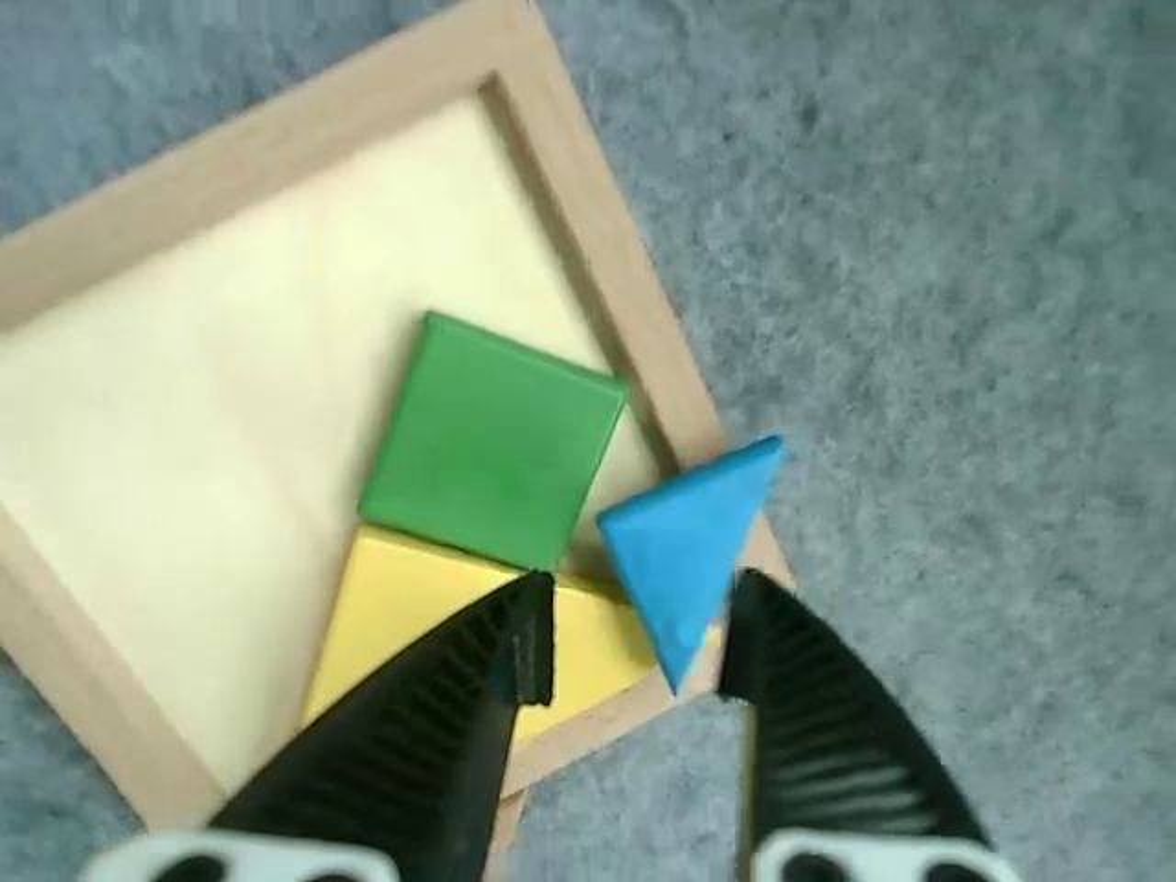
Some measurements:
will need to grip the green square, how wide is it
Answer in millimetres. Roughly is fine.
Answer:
34 millimeters, roughly.
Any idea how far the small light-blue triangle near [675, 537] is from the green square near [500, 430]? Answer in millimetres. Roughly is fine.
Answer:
I get 34 millimeters.
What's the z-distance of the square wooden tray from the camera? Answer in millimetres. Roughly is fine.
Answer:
Somewhere near 132 millimeters.
